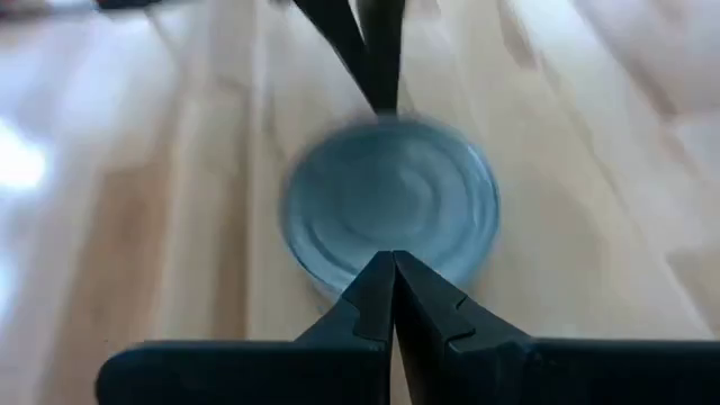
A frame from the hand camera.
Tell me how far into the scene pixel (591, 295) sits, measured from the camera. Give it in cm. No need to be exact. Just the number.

15

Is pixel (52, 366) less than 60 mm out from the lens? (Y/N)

N.

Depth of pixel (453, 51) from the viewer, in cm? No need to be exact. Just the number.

23

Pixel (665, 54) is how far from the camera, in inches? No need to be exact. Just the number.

8

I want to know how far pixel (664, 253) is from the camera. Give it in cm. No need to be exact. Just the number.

15

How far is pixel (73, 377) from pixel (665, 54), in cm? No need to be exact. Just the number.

34

